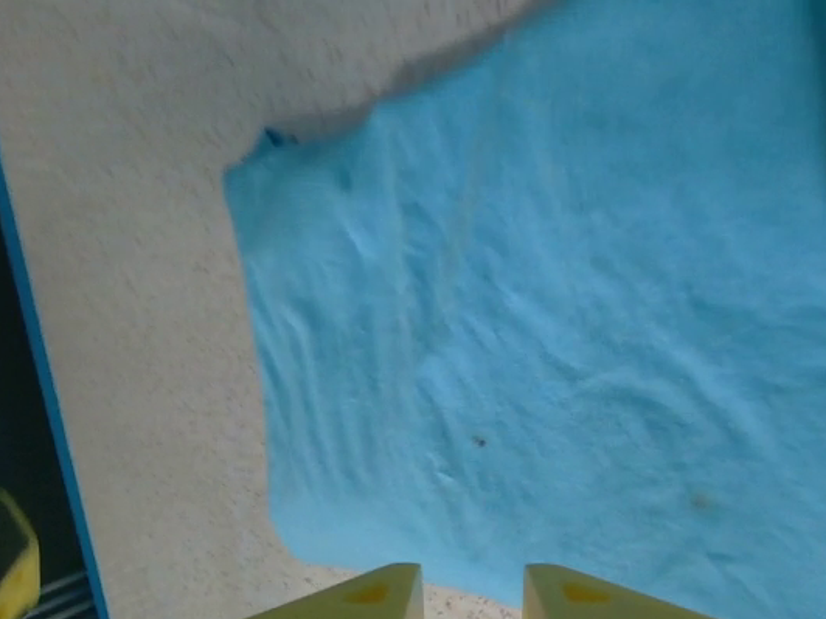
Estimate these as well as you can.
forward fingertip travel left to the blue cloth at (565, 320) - 0.11 m.
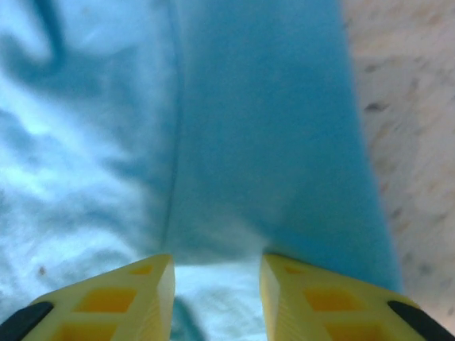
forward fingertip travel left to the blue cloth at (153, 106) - 0.03 m.
